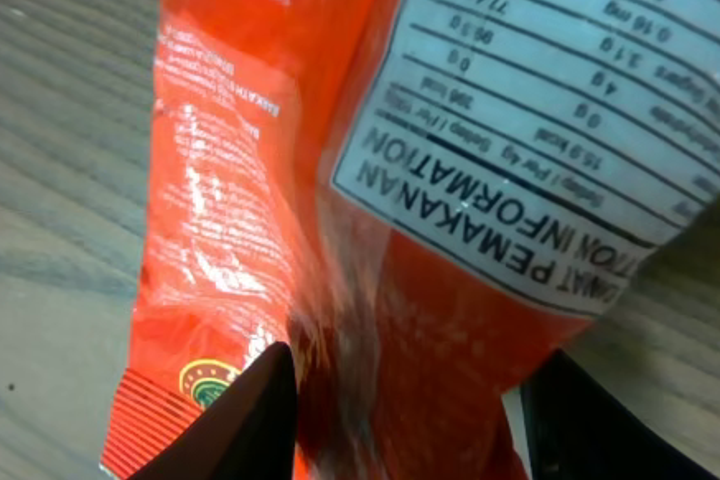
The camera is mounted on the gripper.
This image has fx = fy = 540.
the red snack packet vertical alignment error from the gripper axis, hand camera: 5.6 centimetres up
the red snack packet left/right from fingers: 1.1 centimetres to the right
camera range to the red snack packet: 6.8 centimetres
